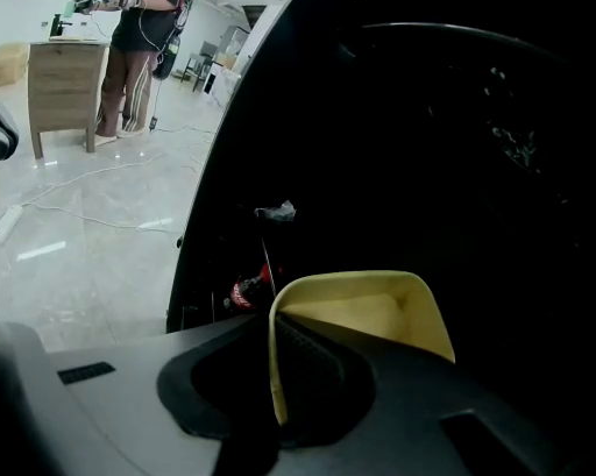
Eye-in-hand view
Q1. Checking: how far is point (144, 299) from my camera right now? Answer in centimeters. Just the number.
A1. 54.1

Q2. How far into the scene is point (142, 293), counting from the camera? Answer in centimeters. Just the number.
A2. 54.6

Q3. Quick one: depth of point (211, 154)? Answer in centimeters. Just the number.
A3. 15.0

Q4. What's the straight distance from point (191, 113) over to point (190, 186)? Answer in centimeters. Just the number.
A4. 176.9

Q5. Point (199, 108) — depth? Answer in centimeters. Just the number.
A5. 215.2

